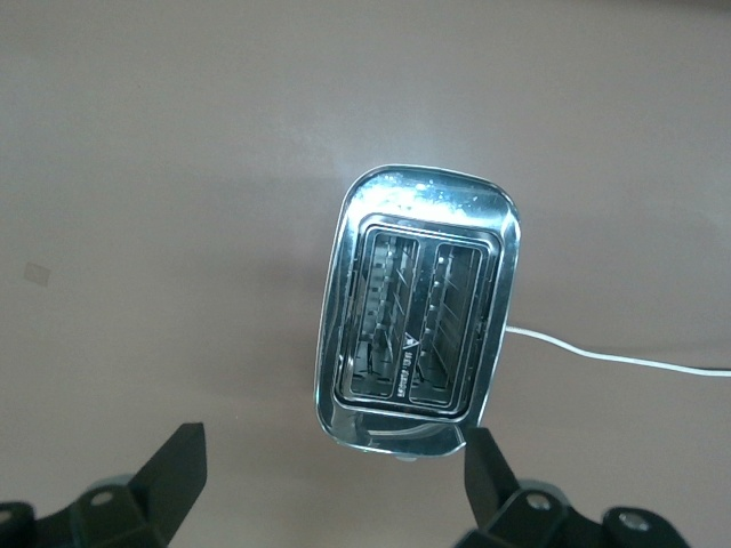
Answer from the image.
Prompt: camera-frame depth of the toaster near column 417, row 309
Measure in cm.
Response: 37.1

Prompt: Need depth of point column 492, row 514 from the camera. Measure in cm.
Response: 11.6

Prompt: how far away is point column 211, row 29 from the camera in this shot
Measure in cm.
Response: 50.3

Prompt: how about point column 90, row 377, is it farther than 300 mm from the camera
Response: Yes.

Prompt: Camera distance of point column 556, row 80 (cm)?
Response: 51.7

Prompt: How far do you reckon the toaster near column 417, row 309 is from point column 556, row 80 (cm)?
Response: 34.8

